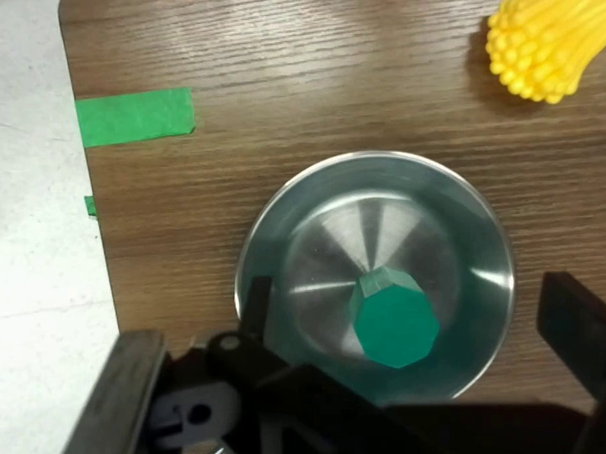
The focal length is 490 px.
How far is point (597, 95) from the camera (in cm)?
25.0
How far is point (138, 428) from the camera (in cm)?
8.6
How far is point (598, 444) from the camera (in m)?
0.074
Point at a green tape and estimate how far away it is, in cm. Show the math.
Location: (149, 115)
Edge pixels: (79, 124), (193, 110)
Apparent size = √((193 − 79)² + (124 − 110)²) = 115 px
Real size ≈ 6.0 cm
Distance from the camera = focal length × real size ÷ apparent size = 490 × 6.0 ÷ 115 = 25.6 cm
